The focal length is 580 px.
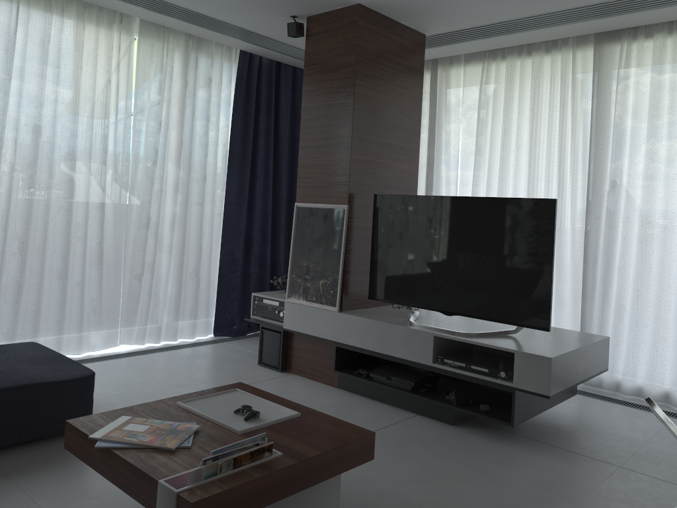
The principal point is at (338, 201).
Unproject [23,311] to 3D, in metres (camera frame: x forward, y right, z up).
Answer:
(3.98, -2.15, -0.75)

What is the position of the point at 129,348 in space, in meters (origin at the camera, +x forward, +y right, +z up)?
(4.56, -1.63, -1.15)

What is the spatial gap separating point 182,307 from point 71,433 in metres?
2.86

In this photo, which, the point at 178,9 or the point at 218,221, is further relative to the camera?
the point at 218,221

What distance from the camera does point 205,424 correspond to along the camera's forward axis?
216 centimetres

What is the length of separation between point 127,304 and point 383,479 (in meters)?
2.74

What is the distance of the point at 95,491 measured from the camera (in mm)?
2297

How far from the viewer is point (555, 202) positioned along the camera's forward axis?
3085 mm

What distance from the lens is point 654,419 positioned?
357 centimetres

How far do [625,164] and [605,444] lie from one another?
6.47 ft

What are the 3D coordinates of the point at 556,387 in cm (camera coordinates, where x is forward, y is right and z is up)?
(290, 108, -92)

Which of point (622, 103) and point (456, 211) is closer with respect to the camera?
point (456, 211)

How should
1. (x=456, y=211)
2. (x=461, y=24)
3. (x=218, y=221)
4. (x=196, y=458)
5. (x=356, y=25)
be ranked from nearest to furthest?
(x=196, y=458), (x=456, y=211), (x=356, y=25), (x=461, y=24), (x=218, y=221)

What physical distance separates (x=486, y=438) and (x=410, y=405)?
50 cm

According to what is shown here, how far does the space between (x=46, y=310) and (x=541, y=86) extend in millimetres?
4042

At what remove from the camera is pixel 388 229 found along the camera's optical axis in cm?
381

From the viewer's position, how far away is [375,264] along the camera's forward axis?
3.87 m

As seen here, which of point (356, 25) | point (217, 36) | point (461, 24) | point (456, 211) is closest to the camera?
point (456, 211)

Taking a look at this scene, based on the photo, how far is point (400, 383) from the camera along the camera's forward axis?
3.45 meters

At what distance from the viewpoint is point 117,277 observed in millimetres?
4457

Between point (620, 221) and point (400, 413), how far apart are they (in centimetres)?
210

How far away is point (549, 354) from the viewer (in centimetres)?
292

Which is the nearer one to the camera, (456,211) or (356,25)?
(456,211)
